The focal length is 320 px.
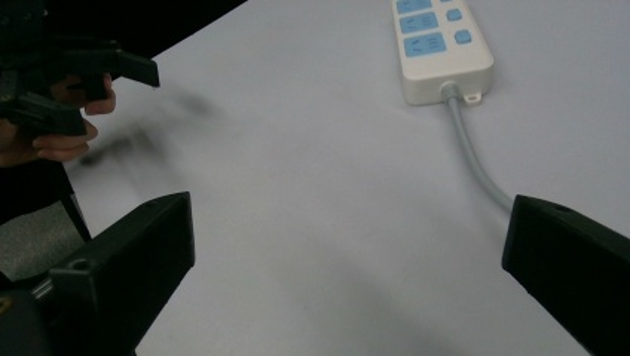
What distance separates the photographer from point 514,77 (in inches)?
10.72

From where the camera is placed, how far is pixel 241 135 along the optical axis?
32.7cm

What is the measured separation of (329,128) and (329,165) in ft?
0.15

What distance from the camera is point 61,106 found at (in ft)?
0.76

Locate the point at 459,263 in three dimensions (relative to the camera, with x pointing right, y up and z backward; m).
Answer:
(0.085, -0.050, -0.189)

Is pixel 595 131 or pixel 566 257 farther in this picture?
pixel 595 131

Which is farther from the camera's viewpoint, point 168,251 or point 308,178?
point 308,178

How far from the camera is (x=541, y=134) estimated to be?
22.8cm

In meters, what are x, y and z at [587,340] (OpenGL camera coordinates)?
(0.059, -0.035, -0.069)

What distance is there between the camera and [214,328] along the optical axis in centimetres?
20.6

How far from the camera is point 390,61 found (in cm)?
33.6

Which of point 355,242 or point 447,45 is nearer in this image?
point 355,242

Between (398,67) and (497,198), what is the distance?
178mm

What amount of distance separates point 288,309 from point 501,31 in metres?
0.33

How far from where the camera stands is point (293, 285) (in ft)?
0.69

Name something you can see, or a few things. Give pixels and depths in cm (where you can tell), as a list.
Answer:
- strip (437, 45): 28.4 cm
- cable (471, 159)

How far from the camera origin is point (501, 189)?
21.1cm

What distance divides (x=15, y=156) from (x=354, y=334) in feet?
1.18
